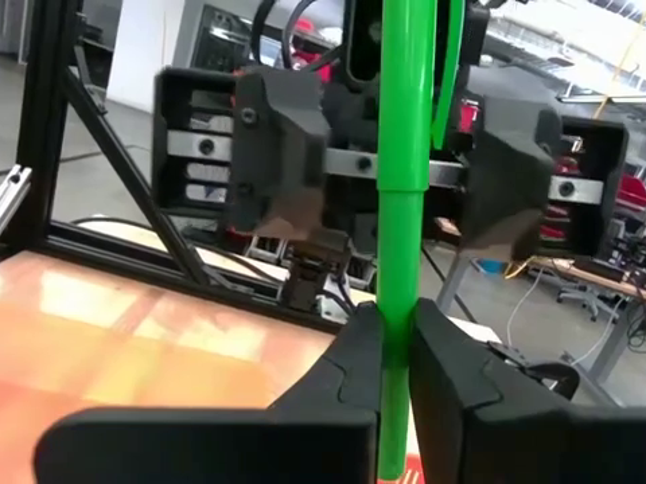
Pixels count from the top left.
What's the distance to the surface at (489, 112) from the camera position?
0.145 m.
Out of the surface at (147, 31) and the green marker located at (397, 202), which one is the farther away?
The surface at (147, 31).
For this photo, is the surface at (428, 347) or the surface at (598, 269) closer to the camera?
The surface at (428, 347).
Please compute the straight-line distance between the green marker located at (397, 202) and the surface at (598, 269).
2.606 m.
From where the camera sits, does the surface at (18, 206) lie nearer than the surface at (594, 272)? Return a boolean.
True
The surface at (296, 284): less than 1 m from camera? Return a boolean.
True
